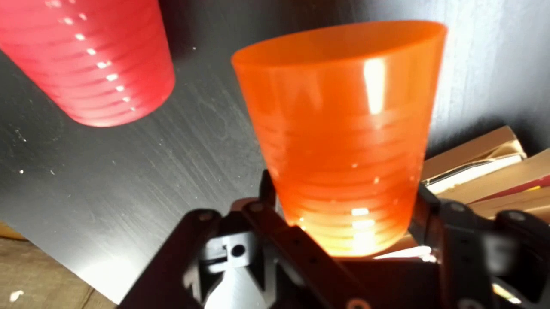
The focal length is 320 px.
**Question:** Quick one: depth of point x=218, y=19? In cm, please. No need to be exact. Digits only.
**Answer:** 17

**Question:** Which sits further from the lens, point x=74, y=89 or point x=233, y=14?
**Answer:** point x=233, y=14

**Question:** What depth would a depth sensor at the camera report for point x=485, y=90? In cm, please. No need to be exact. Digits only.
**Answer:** 19

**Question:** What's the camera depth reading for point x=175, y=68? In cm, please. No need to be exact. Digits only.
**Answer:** 19

